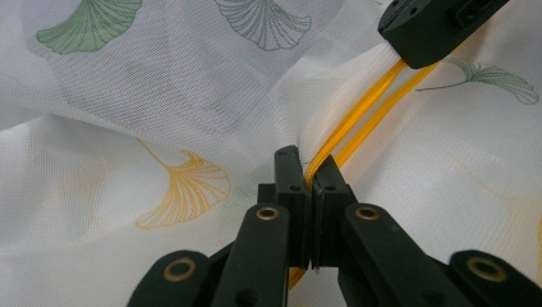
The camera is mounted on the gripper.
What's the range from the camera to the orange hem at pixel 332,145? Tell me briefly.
The camera is separated from the orange hem at pixel 332,145 by 0.098 meters.
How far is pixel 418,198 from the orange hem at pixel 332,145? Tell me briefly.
The Euclidean distance from pixel 418,198 to the orange hem at pixel 332,145 measures 0.048 meters.
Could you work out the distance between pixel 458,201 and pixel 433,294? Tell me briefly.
In the real scene, pixel 458,201 and pixel 433,294 are separated by 0.079 meters, point to point.
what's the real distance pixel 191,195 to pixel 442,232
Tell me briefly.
Taking depth into account, pixel 191,195 and pixel 442,232 are 0.107 meters apart.
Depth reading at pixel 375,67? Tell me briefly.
From where the picture was taken, pixel 375,67 is about 0.095 meters away.
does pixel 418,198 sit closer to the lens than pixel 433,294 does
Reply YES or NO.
NO.
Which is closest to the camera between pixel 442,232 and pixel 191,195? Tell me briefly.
Depth-wise, of pixel 442,232 and pixel 191,195, the nearer is pixel 442,232.
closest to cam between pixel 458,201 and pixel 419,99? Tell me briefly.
Of the two, pixel 458,201 and pixel 419,99, the one nearest the camera is pixel 458,201.
